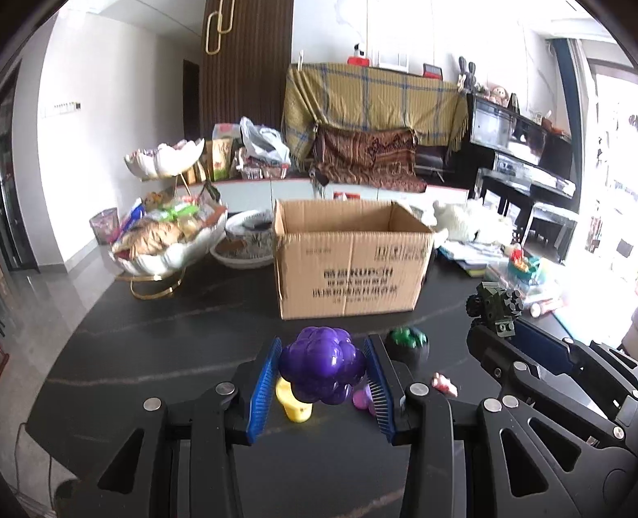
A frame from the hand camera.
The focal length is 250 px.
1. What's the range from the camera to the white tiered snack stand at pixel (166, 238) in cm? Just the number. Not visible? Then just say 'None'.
38.7
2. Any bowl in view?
Yes.
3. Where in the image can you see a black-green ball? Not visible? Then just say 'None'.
(407, 344)
